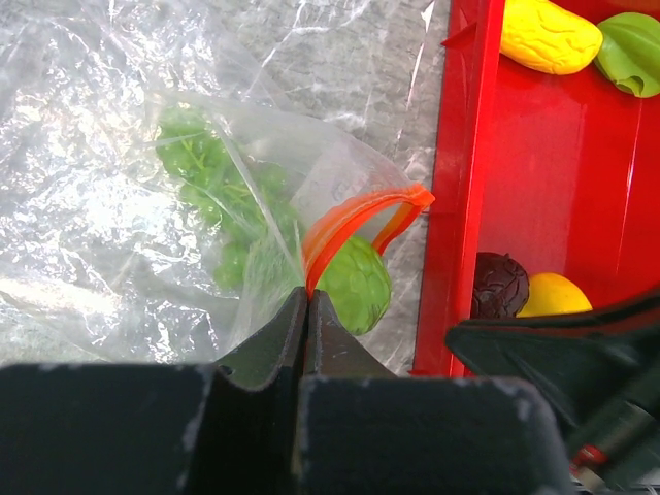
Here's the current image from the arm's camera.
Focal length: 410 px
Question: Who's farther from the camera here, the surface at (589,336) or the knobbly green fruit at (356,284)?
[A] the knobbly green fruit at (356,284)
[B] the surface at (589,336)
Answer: [A] the knobbly green fruit at (356,284)

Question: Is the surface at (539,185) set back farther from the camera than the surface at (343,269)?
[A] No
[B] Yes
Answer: [B] Yes

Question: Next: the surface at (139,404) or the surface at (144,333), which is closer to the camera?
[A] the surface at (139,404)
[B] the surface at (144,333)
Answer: [A] the surface at (139,404)

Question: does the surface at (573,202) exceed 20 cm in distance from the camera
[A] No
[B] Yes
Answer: [B] Yes

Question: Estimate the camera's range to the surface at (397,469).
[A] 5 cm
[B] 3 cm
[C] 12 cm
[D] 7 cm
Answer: [B] 3 cm

